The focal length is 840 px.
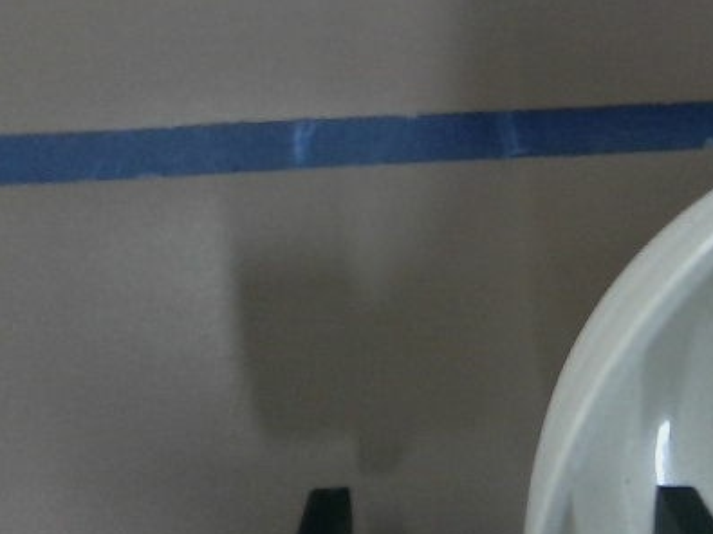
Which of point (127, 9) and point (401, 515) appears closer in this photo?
point (127, 9)

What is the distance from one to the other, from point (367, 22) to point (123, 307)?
0.248 feet

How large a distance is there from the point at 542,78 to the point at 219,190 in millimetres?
68

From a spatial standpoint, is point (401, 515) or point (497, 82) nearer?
point (497, 82)

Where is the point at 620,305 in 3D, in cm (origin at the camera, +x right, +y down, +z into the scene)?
(5.7, 0.8, 17.7)

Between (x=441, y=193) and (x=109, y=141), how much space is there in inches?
2.60

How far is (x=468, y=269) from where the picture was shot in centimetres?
17.2

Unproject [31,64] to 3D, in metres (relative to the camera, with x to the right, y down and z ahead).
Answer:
(-0.062, -0.039, 0.165)

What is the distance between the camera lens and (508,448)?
18.1cm

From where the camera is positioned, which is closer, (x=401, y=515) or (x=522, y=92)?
(x=522, y=92)

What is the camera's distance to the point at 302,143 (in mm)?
167

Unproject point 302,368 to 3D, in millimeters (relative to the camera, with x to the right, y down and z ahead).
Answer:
(-11, 21, 177)

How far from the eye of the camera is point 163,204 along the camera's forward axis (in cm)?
17.1

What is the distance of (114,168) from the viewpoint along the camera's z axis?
16.9 centimetres

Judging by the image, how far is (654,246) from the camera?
0.562ft

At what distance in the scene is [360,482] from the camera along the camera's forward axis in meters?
0.183

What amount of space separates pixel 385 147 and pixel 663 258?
64 mm

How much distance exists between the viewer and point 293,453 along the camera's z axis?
0.596 ft

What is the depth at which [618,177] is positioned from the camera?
0.168m

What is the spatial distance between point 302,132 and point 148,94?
0.030 metres

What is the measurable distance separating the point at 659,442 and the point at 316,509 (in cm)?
8.7
